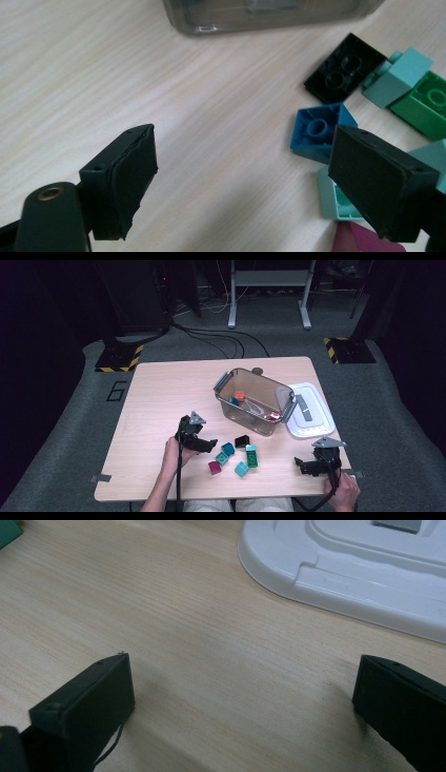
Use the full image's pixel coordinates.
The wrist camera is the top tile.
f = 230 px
The camera depth at the blue studded brick at (318, 130) is 15.5 cm.
Width-wise, the light teal brick at (395, 79) comes in at 2.5 cm.
Of the black two-stud brick at (343, 68) and the maroon brick at (362, 242), the one farther from the camera is the black two-stud brick.
A straight line from the black two-stud brick at (343, 68) to the maroon brick at (362, 242) would be 11.5 cm long.
